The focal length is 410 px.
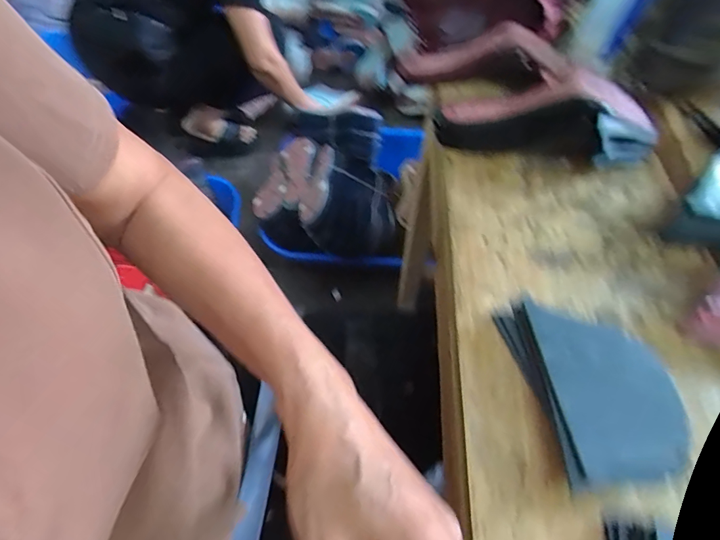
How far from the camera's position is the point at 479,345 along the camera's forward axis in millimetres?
326

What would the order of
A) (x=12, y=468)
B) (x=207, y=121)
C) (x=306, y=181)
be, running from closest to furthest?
(x=12, y=468), (x=306, y=181), (x=207, y=121)

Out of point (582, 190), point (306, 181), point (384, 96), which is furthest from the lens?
point (384, 96)

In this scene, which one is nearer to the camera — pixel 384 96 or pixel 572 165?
pixel 572 165

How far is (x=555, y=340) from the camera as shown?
0.298 m

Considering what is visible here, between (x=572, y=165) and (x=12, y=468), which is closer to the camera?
(x=12, y=468)

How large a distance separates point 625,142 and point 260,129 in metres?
1.309

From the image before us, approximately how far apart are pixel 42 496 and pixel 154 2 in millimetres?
1206

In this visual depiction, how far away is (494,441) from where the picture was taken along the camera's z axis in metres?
0.281

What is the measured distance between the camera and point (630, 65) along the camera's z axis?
0.511 metres

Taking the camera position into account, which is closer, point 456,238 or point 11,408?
point 11,408

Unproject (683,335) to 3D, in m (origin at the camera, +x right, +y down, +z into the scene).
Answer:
(0.260, 0.053, 0.326)

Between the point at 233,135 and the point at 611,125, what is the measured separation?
1.303 m

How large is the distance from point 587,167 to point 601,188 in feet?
0.088

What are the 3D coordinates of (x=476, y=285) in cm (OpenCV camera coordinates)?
(10.3, 1.4, 35.8)

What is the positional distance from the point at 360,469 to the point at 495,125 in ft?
1.270

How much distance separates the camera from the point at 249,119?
1.482 m

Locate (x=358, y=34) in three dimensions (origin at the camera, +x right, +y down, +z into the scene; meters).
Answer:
(-0.007, -0.947, 1.630)

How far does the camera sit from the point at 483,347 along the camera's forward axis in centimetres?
32.4

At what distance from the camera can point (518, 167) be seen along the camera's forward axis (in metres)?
0.437

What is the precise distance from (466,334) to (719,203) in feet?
0.813

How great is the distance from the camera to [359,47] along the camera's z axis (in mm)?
1596

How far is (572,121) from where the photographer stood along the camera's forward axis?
0.401 meters
